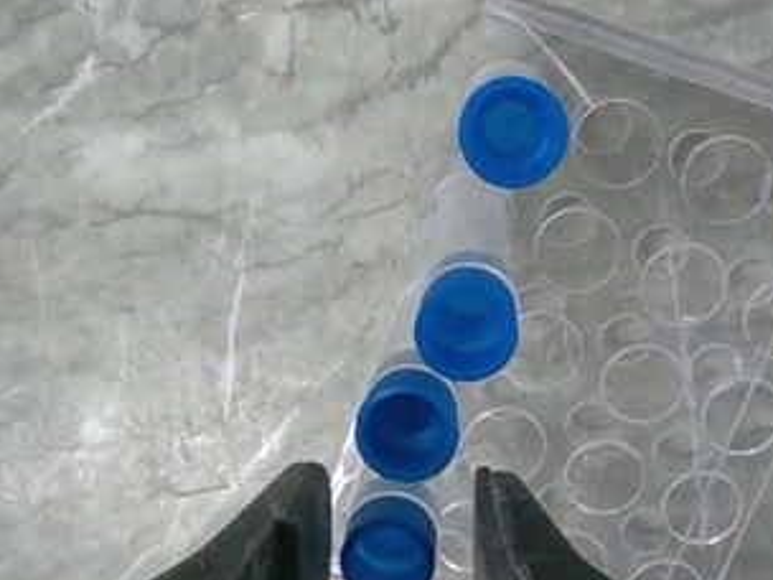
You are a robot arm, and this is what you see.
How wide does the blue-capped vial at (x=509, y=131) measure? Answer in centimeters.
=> 1.4 centimetres
